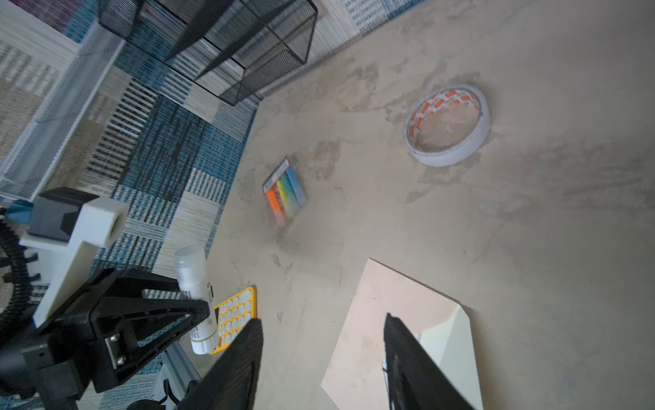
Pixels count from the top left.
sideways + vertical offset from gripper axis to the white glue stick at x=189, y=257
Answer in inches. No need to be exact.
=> left: 5in; down: 2in
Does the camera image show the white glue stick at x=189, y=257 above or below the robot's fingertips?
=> above
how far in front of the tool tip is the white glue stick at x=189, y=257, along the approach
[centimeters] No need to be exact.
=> 11cm
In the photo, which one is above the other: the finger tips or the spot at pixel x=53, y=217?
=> the spot at pixel x=53, y=217
